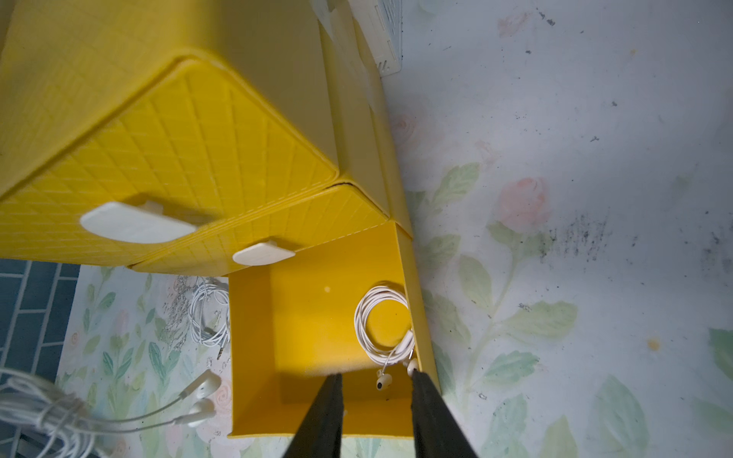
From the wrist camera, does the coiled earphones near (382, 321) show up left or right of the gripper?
right
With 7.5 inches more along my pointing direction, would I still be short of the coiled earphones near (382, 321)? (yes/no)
no
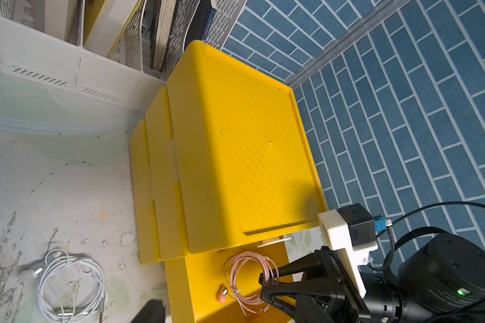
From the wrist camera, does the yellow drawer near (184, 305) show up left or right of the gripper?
left
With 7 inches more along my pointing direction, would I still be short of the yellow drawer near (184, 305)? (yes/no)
no
